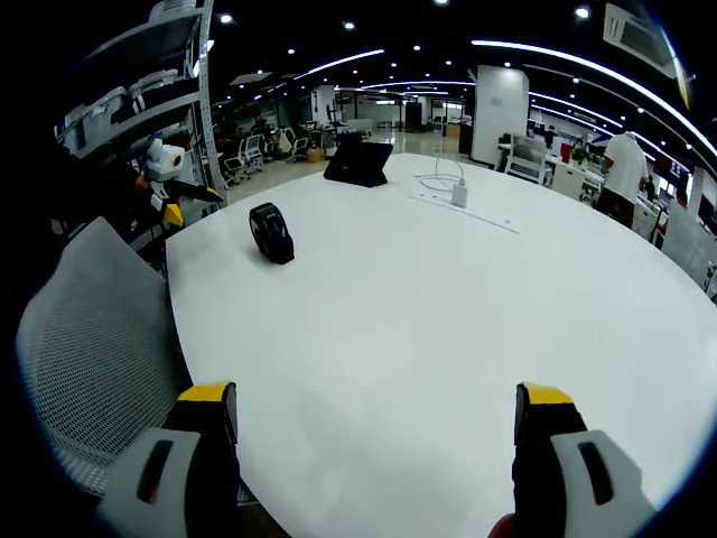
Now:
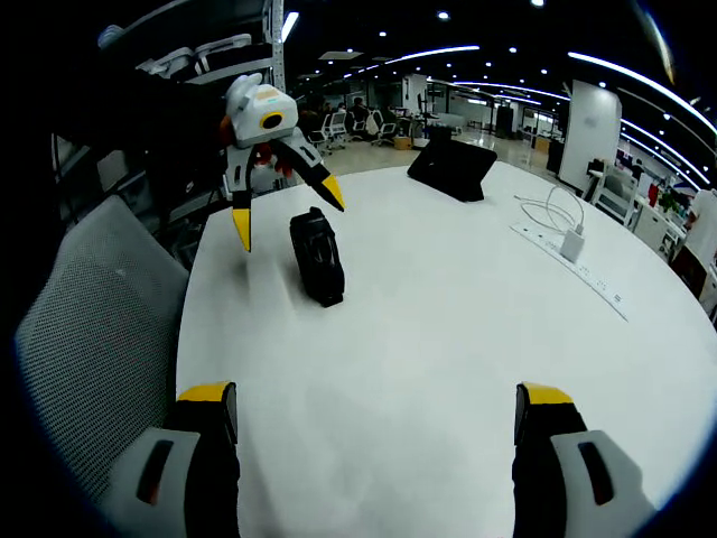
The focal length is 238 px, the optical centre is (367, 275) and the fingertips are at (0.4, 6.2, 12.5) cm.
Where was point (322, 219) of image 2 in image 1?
[271, 206]
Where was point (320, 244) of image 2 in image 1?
[275, 220]
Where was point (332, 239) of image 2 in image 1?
[281, 217]
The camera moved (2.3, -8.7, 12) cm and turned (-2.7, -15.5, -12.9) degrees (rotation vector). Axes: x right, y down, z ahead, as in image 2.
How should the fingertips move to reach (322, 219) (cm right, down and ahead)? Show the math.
In image 1: (271, 206)
Lens distortion: too large to triangulate
Depth: about 24.9 cm
Right of the camera: about -4.9 cm
Down from the camera: about -6.0 cm
From the fingertips = (right, down, depth) - fingertips = (-4.9, -6.0, 24.9) - (0.4, 6.2, 12.5) = (-5.3, -12.2, 12.4) cm
Is that point where the fingertips would close? no
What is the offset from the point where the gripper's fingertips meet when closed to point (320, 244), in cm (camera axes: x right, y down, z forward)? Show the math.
In image 1: (275, 220)
Lens distortion: too large to triangulate
Depth: about 24.1 cm
Right of the camera = (x - centre x) * depth / focal length = (320 - 367) * 24.1 / 238 = -4.8 cm
Down from the camera = (y - centre y) * depth / focal length = (244 - 275) * 24.1 / 238 = -3.1 cm
From the fingertips = (right, down, depth) - fingertips = (-4.8, -3.1, 24.1) - (0.4, 6.2, 12.5) = (-5.2, -9.3, 11.6) cm
Is that point where the fingertips would close? no
